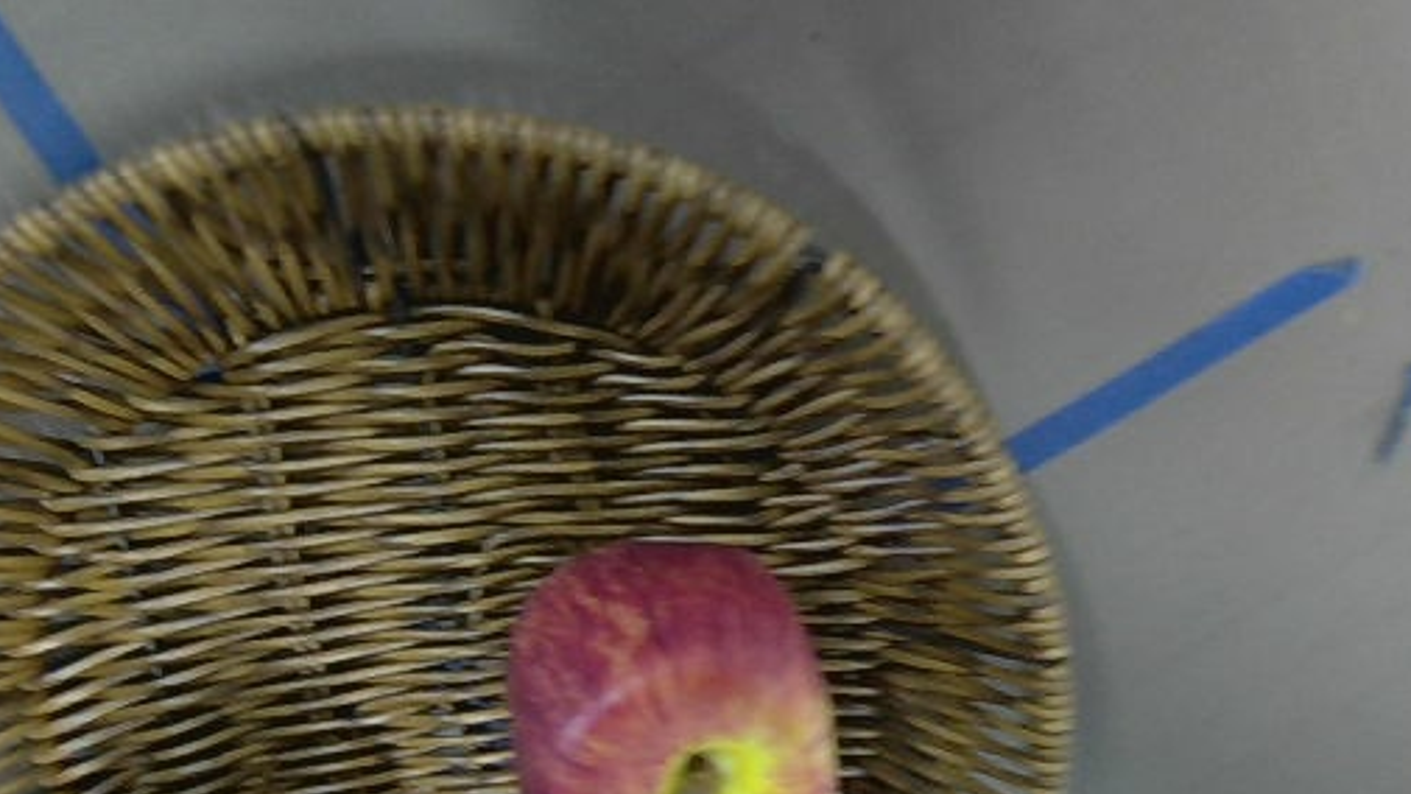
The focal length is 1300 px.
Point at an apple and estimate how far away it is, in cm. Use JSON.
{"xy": [669, 689], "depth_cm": 22.4}
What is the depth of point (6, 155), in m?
0.242
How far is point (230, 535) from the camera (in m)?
0.269
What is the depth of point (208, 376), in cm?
26.0
